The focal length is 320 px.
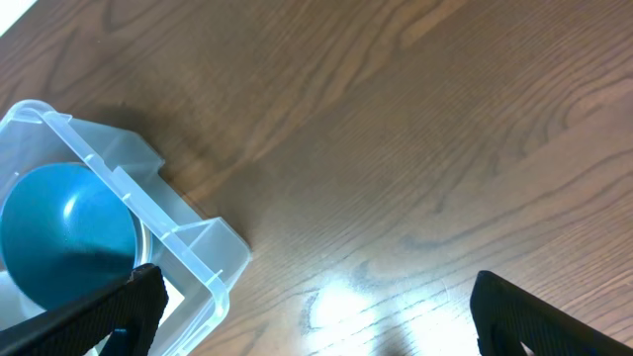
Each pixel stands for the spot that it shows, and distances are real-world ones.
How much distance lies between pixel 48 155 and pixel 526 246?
1.792 feet

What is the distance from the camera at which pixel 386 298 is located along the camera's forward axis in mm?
391

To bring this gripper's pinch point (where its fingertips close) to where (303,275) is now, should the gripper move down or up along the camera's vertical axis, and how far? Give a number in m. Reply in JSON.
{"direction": "down", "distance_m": 0.090}

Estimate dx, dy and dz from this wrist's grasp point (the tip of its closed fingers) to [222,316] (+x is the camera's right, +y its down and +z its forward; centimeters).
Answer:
(-8.3, 9.3, 19.5)

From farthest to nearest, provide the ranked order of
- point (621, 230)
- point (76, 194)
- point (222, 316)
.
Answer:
point (76, 194), point (621, 230), point (222, 316)

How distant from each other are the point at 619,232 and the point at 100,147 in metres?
0.545

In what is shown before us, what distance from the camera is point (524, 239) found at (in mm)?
361

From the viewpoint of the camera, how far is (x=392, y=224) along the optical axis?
38.2 cm

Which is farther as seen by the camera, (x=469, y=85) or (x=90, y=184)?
(x=90, y=184)

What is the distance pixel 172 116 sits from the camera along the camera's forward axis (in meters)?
0.413

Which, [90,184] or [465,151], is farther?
[90,184]

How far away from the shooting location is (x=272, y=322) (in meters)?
0.417

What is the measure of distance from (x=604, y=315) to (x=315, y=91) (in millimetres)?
413

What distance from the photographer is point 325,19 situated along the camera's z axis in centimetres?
37.4

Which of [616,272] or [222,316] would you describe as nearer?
[222,316]

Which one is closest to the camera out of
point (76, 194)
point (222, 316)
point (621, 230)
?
point (222, 316)

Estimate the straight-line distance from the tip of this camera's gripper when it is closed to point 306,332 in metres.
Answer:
0.357

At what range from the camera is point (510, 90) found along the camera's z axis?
350mm

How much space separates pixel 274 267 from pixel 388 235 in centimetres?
14.9

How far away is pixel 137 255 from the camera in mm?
340

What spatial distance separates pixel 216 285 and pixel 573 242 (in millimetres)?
383

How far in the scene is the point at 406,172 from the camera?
0.374 metres

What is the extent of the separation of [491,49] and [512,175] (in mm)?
141

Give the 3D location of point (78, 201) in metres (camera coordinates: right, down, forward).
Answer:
(-0.298, 0.031, 0.404)

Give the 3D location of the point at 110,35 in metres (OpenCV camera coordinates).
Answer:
(-0.266, -0.186, 0.416)

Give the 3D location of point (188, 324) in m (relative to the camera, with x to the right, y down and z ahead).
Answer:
(-0.169, 0.201, 0.431)

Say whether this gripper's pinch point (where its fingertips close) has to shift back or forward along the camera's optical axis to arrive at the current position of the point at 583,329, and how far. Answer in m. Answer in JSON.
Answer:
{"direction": "back", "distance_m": 0.035}
